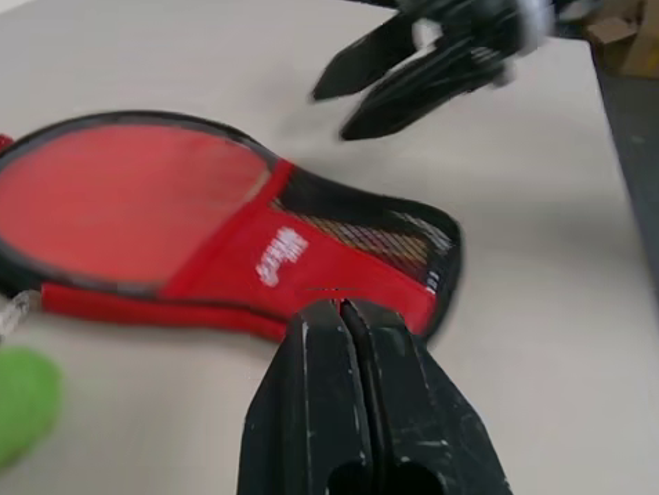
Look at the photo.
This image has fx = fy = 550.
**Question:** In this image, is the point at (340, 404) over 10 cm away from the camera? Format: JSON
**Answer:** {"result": false}

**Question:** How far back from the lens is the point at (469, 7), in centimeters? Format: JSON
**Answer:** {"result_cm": 27.1}

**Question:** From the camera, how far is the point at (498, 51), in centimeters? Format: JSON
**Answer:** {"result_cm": 26.8}

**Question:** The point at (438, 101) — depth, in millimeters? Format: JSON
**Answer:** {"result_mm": 269}

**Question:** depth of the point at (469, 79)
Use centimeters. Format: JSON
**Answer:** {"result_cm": 26.4}

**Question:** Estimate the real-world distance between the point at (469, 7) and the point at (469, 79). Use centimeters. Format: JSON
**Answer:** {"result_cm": 3.7}

